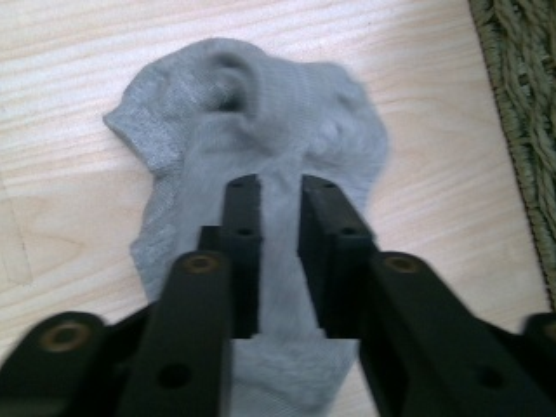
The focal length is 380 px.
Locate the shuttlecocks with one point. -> Not visible
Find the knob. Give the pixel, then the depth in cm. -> Knob not found
